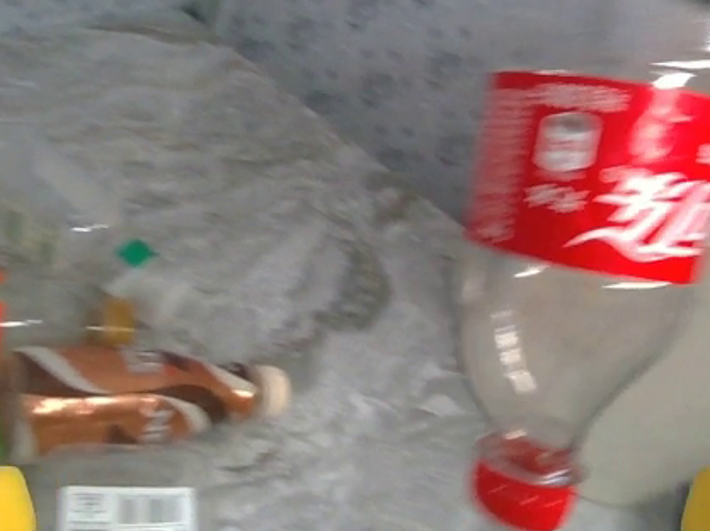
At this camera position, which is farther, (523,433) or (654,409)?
(654,409)

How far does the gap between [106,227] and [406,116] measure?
39.8cm

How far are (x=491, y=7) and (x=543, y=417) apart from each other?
1.883 ft

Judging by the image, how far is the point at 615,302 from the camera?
0.537ft

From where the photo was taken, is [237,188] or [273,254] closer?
[273,254]

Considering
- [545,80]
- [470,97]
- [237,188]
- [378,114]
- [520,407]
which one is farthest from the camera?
[378,114]

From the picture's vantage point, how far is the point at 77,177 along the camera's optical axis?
475mm

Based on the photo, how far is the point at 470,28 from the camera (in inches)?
26.97

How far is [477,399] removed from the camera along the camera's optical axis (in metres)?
0.529

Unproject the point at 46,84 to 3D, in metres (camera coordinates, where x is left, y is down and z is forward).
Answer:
(0.268, -0.158, 0.573)

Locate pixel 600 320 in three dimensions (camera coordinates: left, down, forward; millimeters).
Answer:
(-61, 14, 167)

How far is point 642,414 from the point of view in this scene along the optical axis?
436mm

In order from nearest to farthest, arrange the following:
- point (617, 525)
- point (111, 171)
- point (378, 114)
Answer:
1. point (617, 525)
2. point (111, 171)
3. point (378, 114)

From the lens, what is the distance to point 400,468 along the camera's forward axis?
0.453 meters

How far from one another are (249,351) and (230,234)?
0.117m

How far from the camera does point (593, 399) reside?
0.178 m

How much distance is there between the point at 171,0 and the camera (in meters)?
0.789

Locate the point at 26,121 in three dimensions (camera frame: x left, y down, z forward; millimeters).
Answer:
(265, -116, 530)

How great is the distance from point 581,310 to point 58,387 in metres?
0.257

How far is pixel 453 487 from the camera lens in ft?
1.514

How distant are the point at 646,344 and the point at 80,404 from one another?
0.868 feet

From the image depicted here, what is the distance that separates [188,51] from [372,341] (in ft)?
1.289

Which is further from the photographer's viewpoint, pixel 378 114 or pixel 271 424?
pixel 378 114
